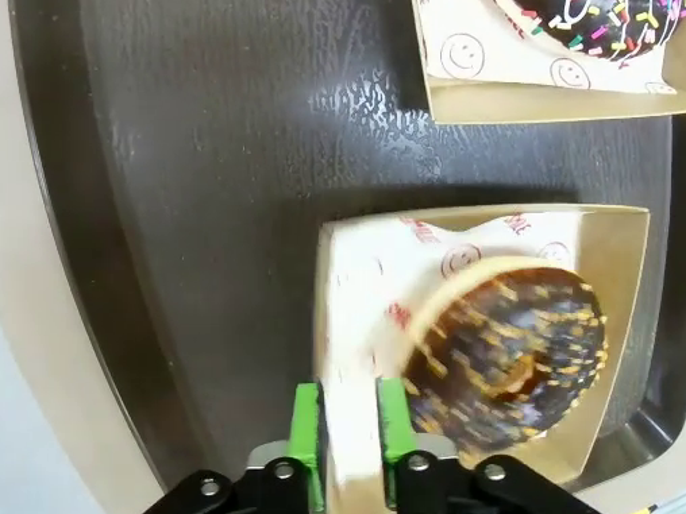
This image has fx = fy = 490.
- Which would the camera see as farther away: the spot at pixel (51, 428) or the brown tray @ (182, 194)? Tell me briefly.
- The spot at pixel (51, 428) is farther.
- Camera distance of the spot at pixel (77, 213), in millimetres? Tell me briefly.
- It's roughly 175 mm from the lens.
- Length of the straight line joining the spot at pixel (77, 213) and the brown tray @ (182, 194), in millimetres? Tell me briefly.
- roughly 44 mm
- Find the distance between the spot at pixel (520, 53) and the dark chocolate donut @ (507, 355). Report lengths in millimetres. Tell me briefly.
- approx 119 mm
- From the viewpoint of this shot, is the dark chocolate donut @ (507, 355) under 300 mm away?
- Yes.
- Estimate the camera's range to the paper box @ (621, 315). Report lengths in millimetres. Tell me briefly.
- Close to 193 mm.
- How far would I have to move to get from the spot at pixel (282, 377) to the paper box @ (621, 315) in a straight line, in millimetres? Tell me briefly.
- About 157 mm.
